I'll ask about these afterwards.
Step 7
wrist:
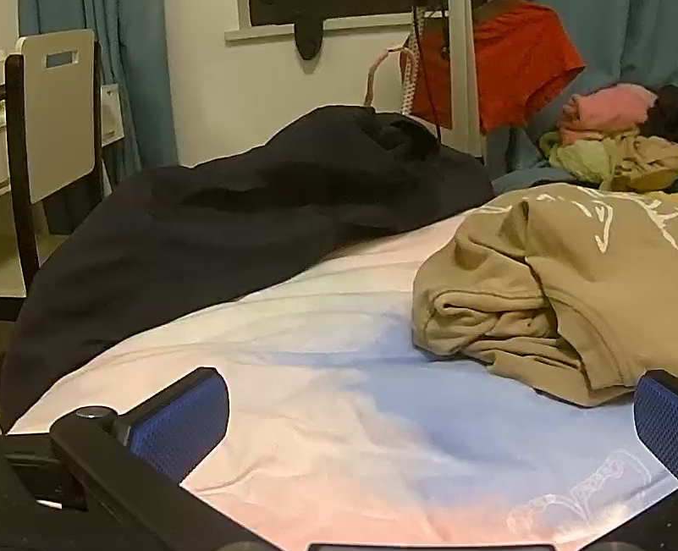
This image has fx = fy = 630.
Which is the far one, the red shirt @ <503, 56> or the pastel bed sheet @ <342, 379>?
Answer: The red shirt
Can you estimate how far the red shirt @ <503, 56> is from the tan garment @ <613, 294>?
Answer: 98.5 cm
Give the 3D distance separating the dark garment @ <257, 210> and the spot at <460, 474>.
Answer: 34.3 cm
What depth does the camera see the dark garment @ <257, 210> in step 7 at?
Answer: 60.0 cm
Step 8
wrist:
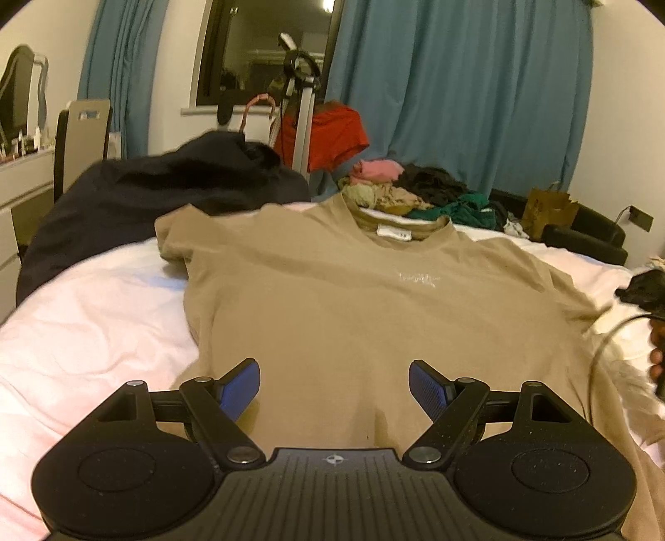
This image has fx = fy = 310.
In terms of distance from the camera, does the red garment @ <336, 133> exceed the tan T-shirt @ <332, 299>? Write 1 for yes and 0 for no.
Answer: 1
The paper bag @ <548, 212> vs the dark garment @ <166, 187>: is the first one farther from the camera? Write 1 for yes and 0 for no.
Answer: 1
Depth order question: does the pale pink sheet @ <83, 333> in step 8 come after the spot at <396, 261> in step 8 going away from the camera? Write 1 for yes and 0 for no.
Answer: 0
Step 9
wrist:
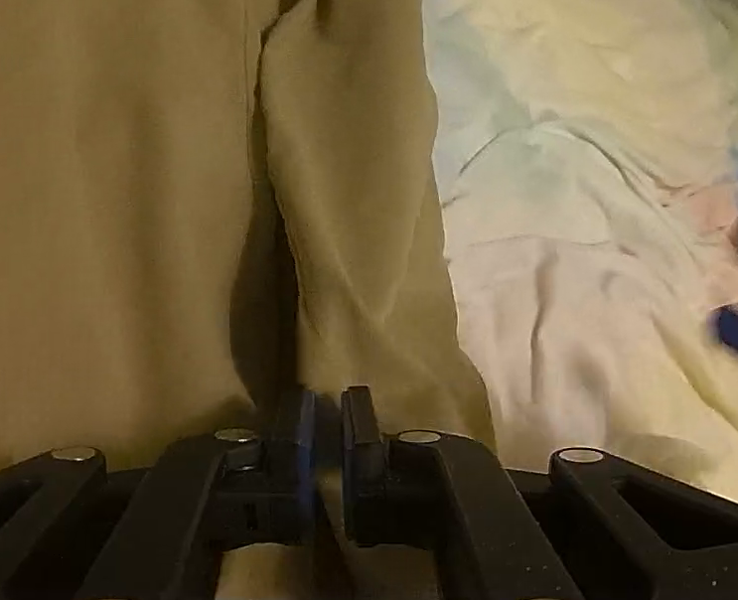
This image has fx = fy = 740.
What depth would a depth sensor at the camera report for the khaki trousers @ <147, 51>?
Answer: 22.0 cm
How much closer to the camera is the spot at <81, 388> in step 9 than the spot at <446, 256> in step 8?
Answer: 28.5 cm
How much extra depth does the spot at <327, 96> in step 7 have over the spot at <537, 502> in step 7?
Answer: 143.1 cm
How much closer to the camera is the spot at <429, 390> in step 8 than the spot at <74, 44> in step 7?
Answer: 116.1 cm
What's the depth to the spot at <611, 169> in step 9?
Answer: 46.0 cm
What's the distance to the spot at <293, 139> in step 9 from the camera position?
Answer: 24.4 cm
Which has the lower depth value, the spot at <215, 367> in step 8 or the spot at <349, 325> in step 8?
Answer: The spot at <215, 367> in step 8
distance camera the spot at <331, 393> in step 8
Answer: 21.2 cm
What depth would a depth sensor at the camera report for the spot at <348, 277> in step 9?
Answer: 22.5 cm
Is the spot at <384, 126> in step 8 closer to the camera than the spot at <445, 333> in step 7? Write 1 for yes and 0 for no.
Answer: 0
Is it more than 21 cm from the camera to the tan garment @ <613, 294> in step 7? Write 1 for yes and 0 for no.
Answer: 1
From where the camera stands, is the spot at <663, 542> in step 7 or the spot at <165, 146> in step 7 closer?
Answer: The spot at <663, 542> in step 7
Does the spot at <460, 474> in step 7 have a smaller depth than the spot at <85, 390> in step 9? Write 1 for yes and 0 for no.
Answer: 0
